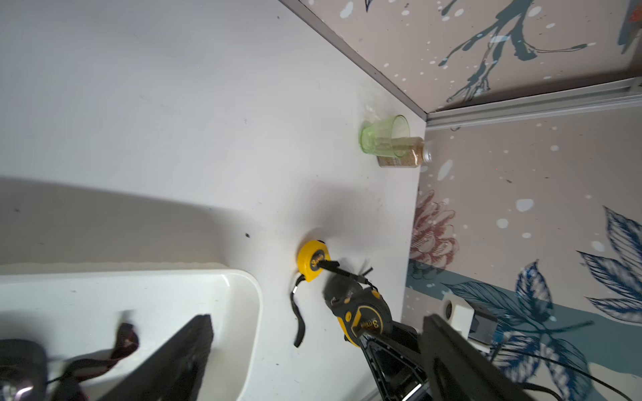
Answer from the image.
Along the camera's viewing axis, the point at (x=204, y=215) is 279 millimeters out.
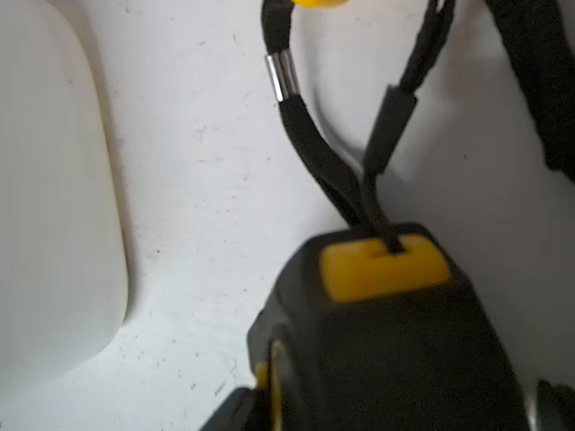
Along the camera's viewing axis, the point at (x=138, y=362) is 236 millimeters out.
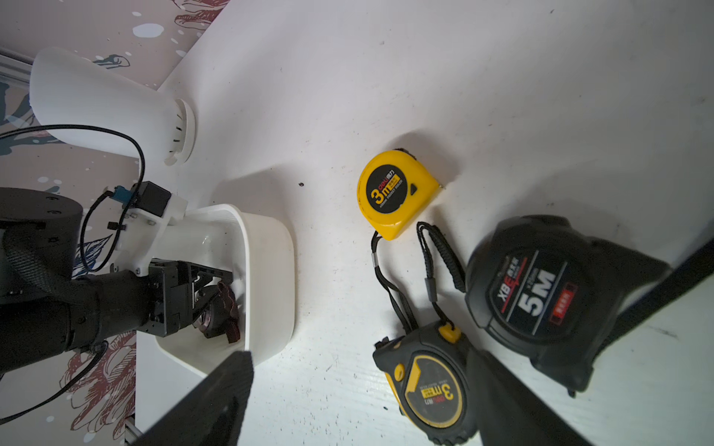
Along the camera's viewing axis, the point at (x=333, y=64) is 265 millimeters out.
